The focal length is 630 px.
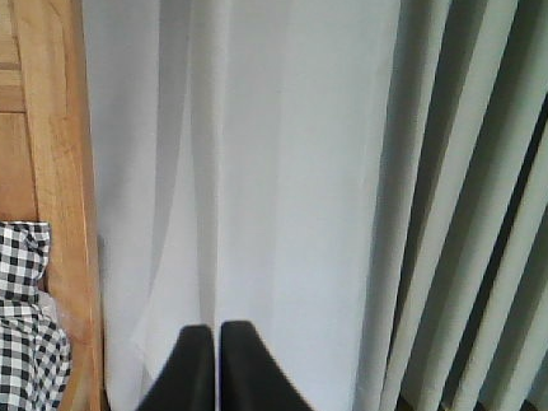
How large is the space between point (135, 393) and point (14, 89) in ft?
1.651

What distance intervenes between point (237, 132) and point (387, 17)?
23.5 centimetres

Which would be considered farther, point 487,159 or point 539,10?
point 487,159

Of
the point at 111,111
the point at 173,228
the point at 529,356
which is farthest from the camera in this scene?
the point at 529,356

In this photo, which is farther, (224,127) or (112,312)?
(112,312)

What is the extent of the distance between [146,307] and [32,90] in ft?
1.269

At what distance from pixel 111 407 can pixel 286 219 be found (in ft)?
1.335

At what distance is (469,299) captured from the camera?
1152 millimetres

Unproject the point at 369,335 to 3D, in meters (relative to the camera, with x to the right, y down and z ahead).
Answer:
(0.169, 0.233, 1.156)

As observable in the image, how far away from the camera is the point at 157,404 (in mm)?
86

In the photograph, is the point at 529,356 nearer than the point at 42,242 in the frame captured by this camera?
No

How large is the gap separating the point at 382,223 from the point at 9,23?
2.105 ft

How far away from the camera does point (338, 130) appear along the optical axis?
34.28 inches

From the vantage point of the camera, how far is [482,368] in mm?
1216

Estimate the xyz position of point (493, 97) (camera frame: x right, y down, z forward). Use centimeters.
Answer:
(33.7, -16.7, 102.2)

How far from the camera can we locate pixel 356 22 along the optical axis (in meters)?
0.814

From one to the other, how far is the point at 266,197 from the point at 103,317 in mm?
306

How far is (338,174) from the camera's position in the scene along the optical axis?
0.895 m

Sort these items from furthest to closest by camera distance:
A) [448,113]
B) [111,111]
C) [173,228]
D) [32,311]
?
[448,113] > [173,228] > [111,111] > [32,311]

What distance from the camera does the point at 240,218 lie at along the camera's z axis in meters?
0.876

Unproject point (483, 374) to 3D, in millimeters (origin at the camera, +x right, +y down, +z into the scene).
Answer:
(385, 314, 1222)

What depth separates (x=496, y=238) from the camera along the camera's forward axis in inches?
43.09

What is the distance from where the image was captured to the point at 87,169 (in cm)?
78.1
